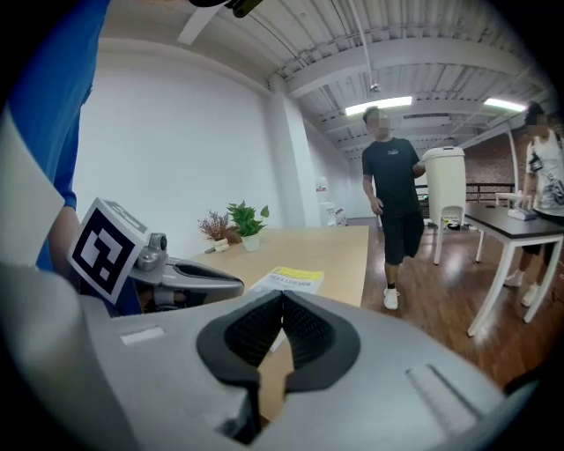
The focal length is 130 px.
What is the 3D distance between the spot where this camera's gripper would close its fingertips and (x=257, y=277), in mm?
389

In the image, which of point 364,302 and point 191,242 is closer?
point 191,242

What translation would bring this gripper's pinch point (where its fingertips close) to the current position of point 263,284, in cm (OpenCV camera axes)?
(-5.4, 13.4, 28.1)

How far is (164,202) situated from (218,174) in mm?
495

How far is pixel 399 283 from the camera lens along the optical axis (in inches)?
42.32

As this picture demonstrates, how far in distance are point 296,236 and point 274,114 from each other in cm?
172.0

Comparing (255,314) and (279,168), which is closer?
(255,314)

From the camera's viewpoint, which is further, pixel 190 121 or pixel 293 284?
pixel 190 121

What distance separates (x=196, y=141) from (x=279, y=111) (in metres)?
1.248

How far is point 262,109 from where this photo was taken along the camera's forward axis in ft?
4.761

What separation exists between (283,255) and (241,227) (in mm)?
305

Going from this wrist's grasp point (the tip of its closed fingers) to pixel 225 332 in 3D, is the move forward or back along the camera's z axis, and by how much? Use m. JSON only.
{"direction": "back", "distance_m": 0.058}

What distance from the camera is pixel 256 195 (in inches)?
54.79

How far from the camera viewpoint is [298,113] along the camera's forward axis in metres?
1.730

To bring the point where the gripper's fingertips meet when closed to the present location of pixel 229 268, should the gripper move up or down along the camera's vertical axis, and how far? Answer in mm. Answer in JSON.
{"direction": "down", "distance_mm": 150}

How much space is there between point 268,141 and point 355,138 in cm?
441.3

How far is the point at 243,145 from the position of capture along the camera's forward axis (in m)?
1.240

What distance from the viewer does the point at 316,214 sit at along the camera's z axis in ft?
6.491

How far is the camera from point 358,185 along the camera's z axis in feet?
16.240

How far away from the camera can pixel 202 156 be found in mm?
900

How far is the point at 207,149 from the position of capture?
932 millimetres

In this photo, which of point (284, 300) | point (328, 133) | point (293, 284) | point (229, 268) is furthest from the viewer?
point (328, 133)

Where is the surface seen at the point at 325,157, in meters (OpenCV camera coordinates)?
(1.177, -1.888, 3.399)

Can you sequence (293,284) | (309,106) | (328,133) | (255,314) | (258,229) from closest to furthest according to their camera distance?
(255,314) → (293,284) → (258,229) → (309,106) → (328,133)

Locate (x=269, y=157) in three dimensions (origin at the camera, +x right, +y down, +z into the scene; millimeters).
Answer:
(-180, -845, 1557)

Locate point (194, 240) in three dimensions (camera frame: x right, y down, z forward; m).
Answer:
(-0.653, 0.120, 0.863)

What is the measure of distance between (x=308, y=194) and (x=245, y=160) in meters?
0.947
